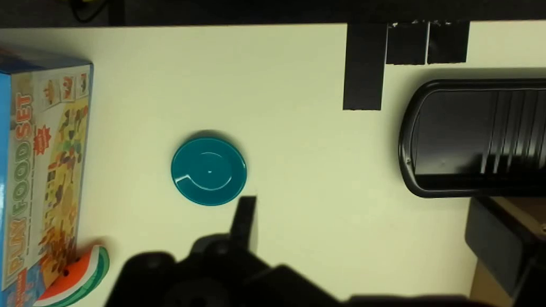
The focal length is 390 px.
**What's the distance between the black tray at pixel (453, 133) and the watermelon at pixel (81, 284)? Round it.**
Best guess: 0.53m.

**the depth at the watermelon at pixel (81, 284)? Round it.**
Roughly 0.53m from the viewpoint.

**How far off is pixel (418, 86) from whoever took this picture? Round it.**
0.49m from the camera.

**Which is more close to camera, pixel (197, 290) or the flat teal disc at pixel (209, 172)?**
Pretty sure it's pixel (197, 290).

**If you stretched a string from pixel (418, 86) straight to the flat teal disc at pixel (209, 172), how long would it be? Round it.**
I'd say 0.29m.

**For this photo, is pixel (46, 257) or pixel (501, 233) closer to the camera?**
It's pixel (501, 233).

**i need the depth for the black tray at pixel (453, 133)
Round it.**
The depth is 0.50m.

